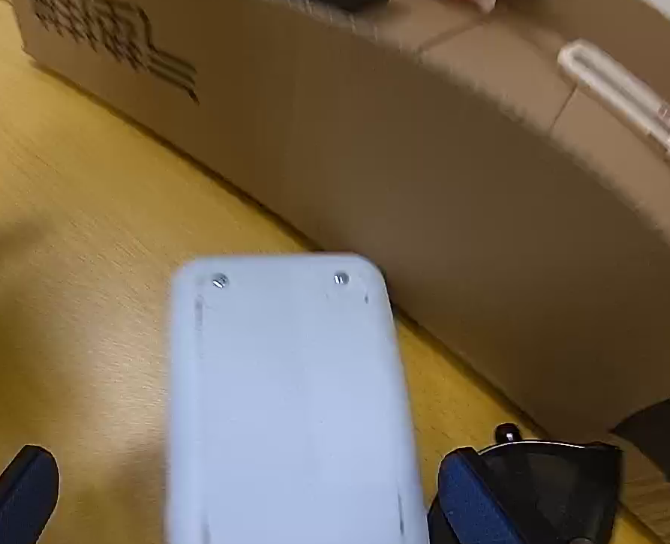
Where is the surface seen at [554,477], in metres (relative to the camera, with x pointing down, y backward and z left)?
(0.065, -0.132, -0.077)

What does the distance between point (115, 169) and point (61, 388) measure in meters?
0.109

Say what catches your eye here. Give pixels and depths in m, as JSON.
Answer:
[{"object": "white case", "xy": [292, 443], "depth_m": 0.118}]

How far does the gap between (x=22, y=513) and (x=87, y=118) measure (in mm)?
210

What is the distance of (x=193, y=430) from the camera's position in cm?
11.5

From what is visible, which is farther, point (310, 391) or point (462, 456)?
point (310, 391)

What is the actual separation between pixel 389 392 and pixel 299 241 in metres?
0.081

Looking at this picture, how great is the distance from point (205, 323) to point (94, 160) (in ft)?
0.409

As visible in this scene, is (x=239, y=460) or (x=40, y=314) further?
(x=40, y=314)

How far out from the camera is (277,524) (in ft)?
0.346

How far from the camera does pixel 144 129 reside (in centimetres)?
21.3

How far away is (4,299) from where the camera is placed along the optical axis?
0.501 feet

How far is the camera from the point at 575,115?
28.4 centimetres

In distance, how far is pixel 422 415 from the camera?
157mm

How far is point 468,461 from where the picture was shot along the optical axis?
3.91 inches

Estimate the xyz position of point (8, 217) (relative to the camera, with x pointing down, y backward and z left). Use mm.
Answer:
(-29, -175, 149)

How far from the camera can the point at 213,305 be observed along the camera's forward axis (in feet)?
0.447
